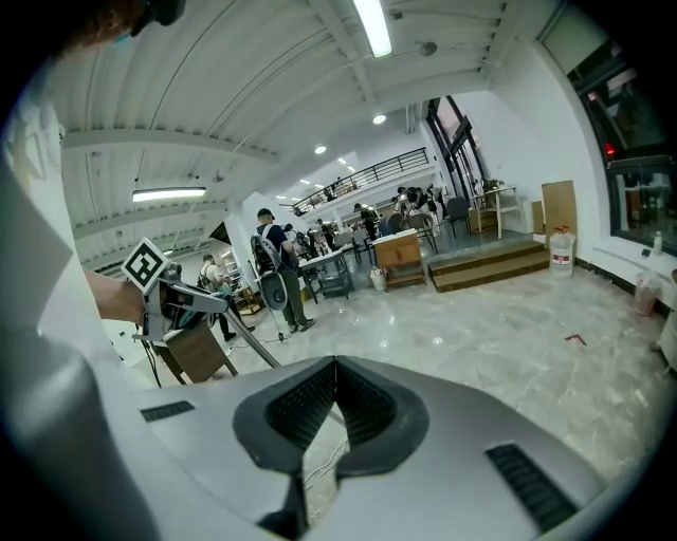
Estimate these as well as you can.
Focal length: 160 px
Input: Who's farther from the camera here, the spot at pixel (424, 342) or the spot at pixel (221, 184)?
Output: the spot at pixel (221, 184)
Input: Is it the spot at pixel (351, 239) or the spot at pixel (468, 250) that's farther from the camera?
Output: the spot at pixel (351, 239)
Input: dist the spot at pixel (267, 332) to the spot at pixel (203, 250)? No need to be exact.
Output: about 13 ft
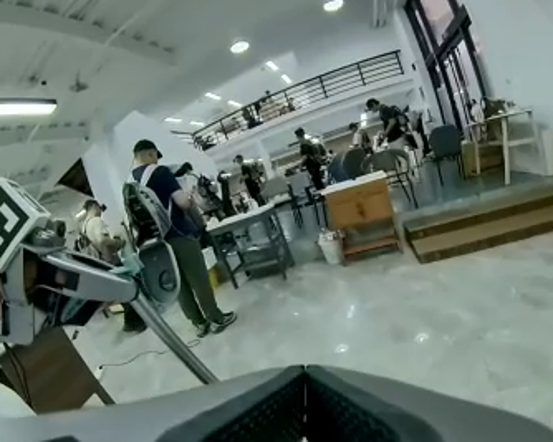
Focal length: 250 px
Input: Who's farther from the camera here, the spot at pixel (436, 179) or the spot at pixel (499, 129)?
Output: the spot at pixel (436, 179)
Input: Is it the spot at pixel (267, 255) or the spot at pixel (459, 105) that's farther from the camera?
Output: the spot at pixel (459, 105)
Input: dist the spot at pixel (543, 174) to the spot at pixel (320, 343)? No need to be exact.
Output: about 9 ft
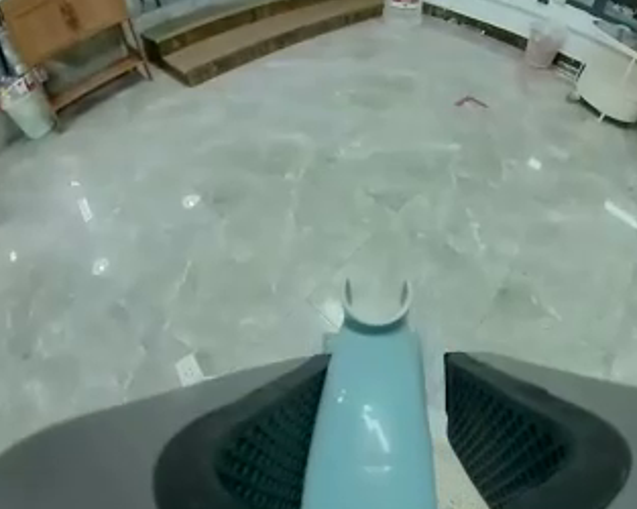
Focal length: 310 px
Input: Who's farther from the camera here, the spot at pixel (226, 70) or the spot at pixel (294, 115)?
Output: the spot at pixel (226, 70)
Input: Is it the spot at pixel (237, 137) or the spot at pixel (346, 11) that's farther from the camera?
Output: the spot at pixel (346, 11)
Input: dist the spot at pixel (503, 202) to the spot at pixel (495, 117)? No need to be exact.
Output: about 2 ft
